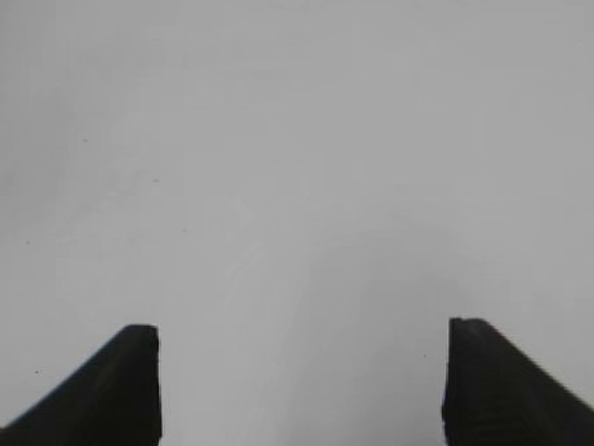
[request] From the camera's point of view, is point (x=369, y=72) or point (x=7, y=438) farther away?
[reply] point (x=369, y=72)
[request] How far does point (x=61, y=371) lie from the point of view of this shot (cm)? Digits only.
[reply] 37.5
[request] What's the range from the camera to point (x=437, y=220) (cm)? Digits only.
[reply] 44.1
[request] distance camera point (x=418, y=129)
Use cm. Digits only.
[reply] 49.4
[request] How far does point (x=459, y=438) lie from the point of view of this shot (cm)? Digits only.
[reply] 11.1
